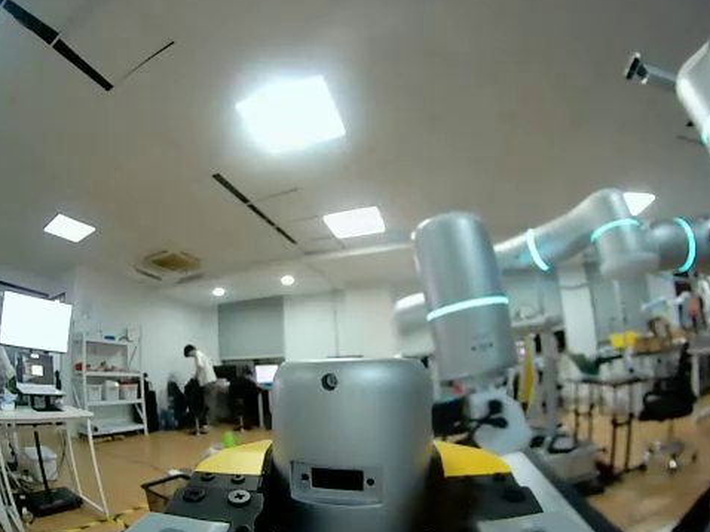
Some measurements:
> how about pixel column 265, row 75, is it farther than 3m from the camera
(Y/N)
N
> how about pixel column 236, row 437, is it farther than 2.8m from the camera
(Y/N)
Y
> how about pixel column 581, row 339, is it farther than 8m from the camera
(Y/N)
N
> how about pixel column 274, row 336, is it farther than 8.2m from the camera
(Y/N)
N
> how about pixel column 201, row 171, is it farther than 6m from the camera
(Y/N)
N
> how about pixel column 495, row 293, is it farther than 0.2m from the camera
(Y/N)
Y
> What depth does the camera see pixel column 413, row 228 at (m)?
around 3.89m
